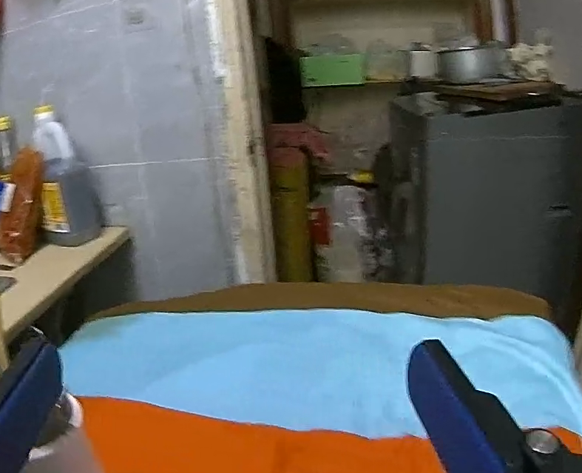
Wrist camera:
Is the spot at (375,449) nearer the camera than the spot at (326,105), or is it the reverse? Return JSON.
=> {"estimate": "spot at (375,449)"}
Please tell me the depth of the spot at (323,174) as seen from the camera. (Unit: metres) Return JSON.
=> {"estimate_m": 1.862}
depth of the spot at (69,140)
(Unit: metres) Return JSON.
=> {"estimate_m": 0.775}
What's the depth of the spot at (301,13) in this frame (metres)? Return JSON.
=> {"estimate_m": 1.871}
Depth reading at the spot at (222,362) (metres)? Return JSON.
=> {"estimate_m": 0.414}
